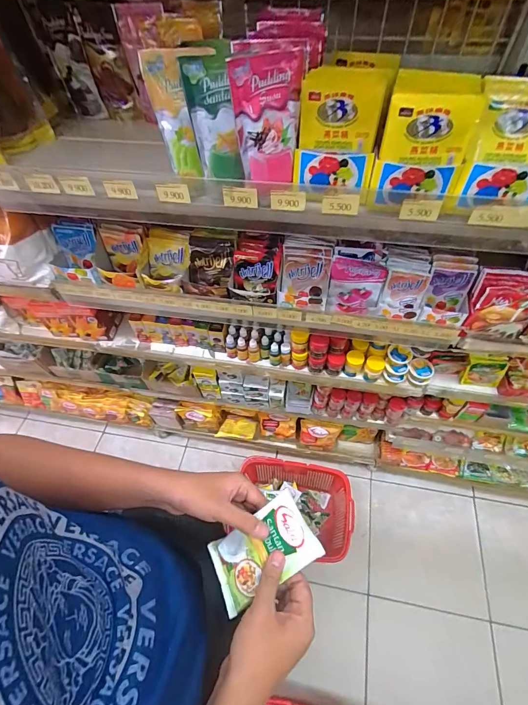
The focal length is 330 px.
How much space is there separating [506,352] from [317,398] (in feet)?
1.659

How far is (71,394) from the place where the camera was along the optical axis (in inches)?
55.75

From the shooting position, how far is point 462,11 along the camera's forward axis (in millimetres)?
632

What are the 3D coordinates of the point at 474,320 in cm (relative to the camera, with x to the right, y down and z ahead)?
(40.3, -5.9, 63.3)

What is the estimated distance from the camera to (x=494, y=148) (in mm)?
434

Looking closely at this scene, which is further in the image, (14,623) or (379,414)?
(379,414)

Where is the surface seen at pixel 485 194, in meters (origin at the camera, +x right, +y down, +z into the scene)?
(0.296, -0.208, 0.449)

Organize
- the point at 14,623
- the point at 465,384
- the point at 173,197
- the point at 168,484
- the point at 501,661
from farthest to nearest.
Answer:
the point at 501,661 > the point at 465,384 > the point at 173,197 > the point at 168,484 > the point at 14,623

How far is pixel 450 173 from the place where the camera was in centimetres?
43.9

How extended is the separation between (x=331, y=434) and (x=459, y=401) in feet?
1.536

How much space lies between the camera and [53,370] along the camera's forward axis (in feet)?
4.049

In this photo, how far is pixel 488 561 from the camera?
1.226m

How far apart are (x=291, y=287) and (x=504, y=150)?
0.395 meters

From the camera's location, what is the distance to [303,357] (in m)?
0.865

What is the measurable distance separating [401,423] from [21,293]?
1.131m

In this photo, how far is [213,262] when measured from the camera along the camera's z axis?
0.713 m

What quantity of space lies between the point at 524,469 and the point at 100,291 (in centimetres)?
144.0

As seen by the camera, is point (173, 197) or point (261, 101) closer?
point (261, 101)

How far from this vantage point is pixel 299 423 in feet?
4.010

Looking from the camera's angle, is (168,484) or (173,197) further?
(173,197)

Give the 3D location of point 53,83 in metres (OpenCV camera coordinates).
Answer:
(-0.489, -0.623, 0.813)

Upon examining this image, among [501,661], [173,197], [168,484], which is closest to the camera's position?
[168,484]

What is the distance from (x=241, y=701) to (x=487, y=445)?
1.107 metres
